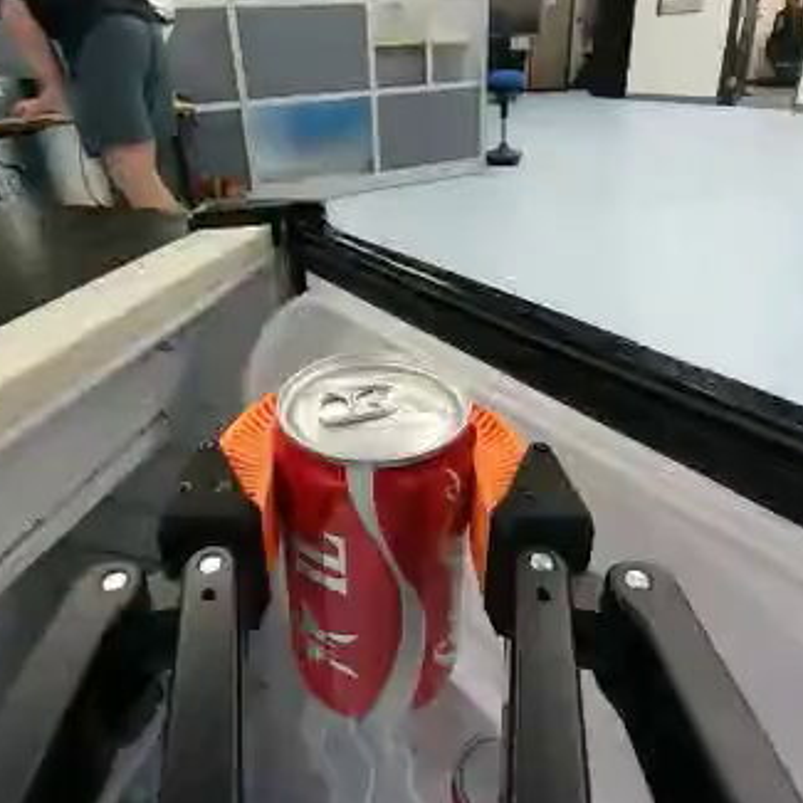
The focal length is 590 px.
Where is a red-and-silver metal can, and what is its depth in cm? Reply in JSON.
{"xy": [371, 428], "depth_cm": 16.4}
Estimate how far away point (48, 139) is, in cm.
321.4
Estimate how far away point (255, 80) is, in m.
3.56
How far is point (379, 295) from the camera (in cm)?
37.4
